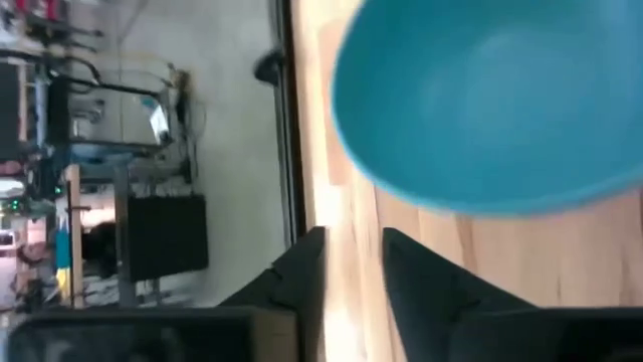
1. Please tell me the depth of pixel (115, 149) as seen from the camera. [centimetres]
266.7 centimetres or so.
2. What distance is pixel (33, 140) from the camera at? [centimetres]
It's 242.5 centimetres away.
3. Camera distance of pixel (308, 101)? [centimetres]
I'd say 47.1 centimetres.
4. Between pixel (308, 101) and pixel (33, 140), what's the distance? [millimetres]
roughly 2927 millimetres
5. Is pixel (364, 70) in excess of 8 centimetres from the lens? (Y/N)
Y
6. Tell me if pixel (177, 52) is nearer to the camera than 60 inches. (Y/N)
N
